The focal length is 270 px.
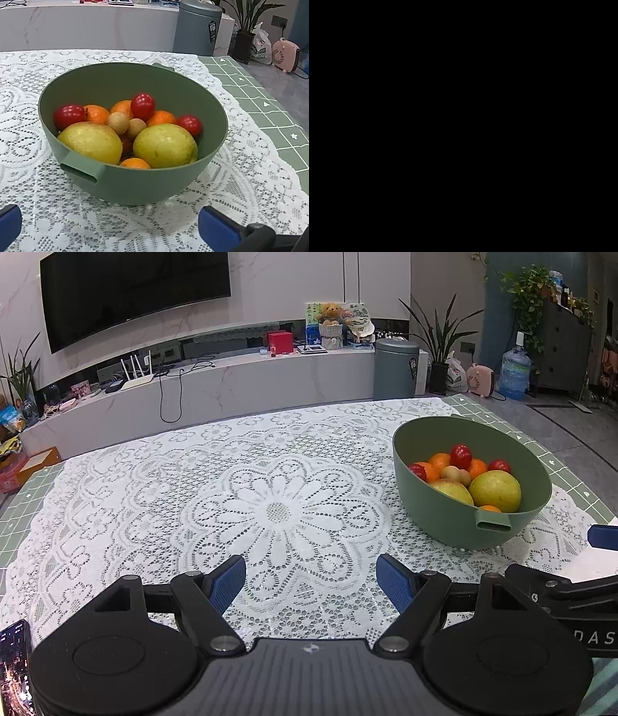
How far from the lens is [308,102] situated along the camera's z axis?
1613 millimetres

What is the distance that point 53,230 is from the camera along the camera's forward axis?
23.0 cm

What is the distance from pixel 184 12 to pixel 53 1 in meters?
0.783

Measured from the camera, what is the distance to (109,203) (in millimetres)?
269

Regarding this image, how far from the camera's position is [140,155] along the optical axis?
282mm

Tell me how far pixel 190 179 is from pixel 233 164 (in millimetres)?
131

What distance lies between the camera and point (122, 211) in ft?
0.862

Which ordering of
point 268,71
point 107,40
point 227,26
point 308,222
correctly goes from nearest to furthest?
point 308,222 < point 107,40 < point 227,26 < point 268,71

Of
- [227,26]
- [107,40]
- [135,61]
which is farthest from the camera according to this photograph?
[227,26]

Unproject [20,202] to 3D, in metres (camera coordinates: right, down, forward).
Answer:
(-0.133, 0.077, 0.246)

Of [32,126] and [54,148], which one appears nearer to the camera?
[54,148]

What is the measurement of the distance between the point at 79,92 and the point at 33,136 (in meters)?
0.083

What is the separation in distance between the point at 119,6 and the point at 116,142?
1.426 meters

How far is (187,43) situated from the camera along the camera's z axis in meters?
1.516

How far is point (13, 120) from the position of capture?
34.9 cm

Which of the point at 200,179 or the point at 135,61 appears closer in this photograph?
the point at 200,179

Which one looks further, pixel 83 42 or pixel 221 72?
pixel 83 42

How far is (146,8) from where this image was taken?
153.6 cm

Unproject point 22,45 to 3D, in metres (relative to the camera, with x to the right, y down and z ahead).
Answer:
(-0.770, -0.496, 1.463)

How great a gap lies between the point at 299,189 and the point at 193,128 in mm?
174

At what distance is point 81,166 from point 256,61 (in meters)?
2.035

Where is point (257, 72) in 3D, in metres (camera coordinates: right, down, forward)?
(0.735, -0.379, 1.831)

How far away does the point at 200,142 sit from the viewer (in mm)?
317
